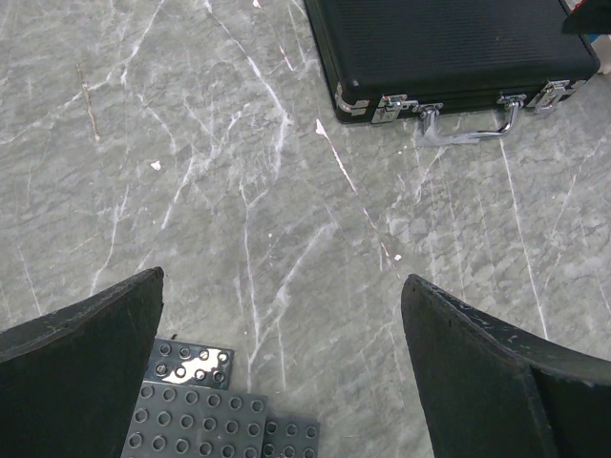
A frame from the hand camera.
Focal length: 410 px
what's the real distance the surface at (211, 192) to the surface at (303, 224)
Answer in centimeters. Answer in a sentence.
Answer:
The vector from the surface at (211, 192) to the surface at (303, 224) has a length of 9.7 centimetres.
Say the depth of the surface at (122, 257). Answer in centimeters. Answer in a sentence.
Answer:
In this image, the depth of the surface at (122, 257) is roughly 37.5 centimetres.
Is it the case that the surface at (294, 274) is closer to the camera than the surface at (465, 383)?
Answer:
No
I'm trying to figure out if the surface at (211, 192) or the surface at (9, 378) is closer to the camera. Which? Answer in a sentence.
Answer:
Of the surface at (211, 192) and the surface at (9, 378), the camera is closer to the surface at (9, 378).
